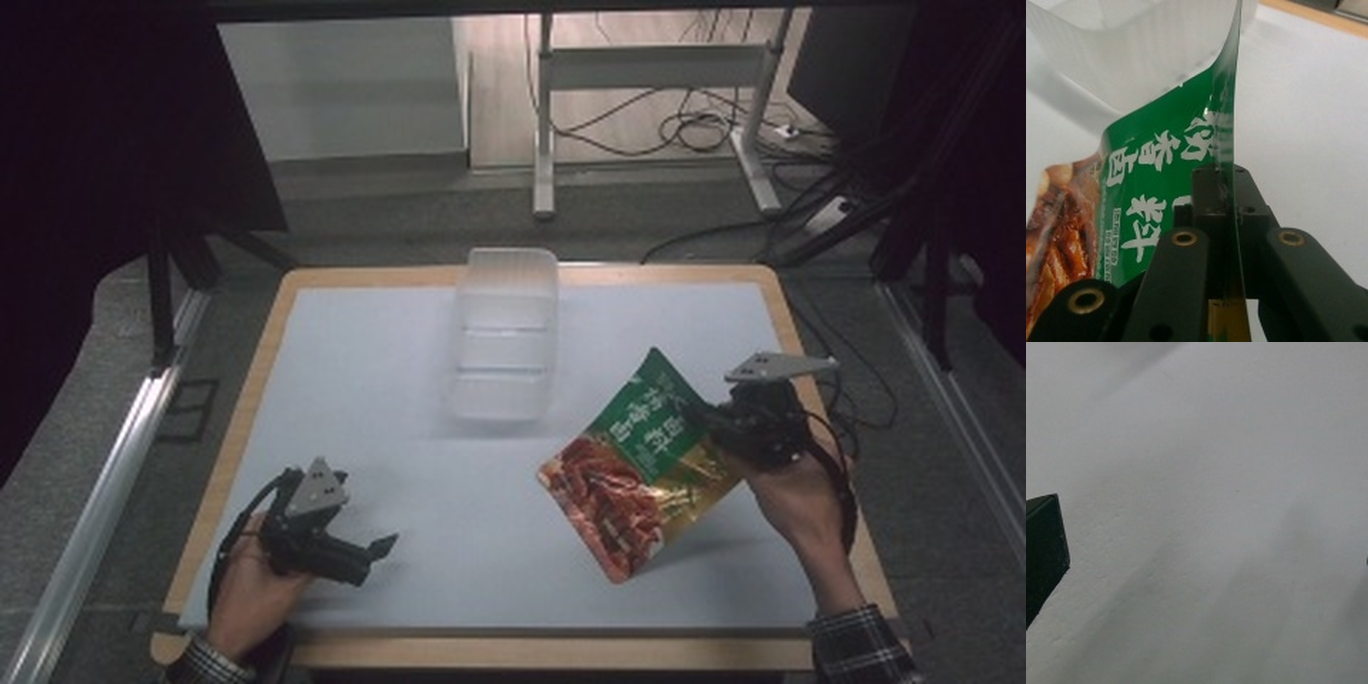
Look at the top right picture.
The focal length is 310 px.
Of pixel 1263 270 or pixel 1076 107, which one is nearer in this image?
pixel 1263 270

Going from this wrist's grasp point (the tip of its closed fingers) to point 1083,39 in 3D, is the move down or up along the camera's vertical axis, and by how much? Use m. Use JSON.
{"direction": "up", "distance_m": 0.103}

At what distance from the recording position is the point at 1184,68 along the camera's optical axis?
0.306 meters

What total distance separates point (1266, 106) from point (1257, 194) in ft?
0.701

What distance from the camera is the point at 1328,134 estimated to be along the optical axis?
26.6cm

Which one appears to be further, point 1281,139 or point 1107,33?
point 1281,139

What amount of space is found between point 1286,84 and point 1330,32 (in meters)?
0.107

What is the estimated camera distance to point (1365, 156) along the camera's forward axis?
0.252 meters

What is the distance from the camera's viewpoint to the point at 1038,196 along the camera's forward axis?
9.57 inches

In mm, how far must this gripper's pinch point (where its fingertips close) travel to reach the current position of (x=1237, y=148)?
154

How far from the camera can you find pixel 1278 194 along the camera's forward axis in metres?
0.236

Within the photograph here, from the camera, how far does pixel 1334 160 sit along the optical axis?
25.1cm

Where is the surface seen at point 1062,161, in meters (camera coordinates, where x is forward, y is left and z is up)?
(0.262, 0.115, 0.008)

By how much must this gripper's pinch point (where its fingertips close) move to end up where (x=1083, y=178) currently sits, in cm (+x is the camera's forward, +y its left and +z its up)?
(13.4, 9.7, 0.0)

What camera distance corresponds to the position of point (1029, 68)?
1.100 ft

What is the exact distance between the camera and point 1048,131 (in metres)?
0.282

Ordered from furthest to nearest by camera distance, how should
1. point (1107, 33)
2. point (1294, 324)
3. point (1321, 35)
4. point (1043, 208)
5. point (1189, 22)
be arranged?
1. point (1321, 35)
2. point (1189, 22)
3. point (1043, 208)
4. point (1107, 33)
5. point (1294, 324)

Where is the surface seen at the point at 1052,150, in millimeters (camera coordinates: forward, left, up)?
(269, 127, 18)

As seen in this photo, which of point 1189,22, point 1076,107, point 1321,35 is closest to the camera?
point 1189,22

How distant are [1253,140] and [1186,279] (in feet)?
0.716

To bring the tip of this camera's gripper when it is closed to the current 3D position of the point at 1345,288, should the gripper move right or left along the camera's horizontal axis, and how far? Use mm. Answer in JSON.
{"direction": "right", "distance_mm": 20}

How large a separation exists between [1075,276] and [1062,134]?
135 mm

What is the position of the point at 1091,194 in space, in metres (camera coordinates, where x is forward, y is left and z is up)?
(0.235, 0.081, -0.018)

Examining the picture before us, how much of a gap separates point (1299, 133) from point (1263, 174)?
0.179 ft

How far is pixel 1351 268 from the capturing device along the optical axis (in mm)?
205

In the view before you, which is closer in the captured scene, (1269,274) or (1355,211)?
(1269,274)

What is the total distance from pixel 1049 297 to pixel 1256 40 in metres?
0.316
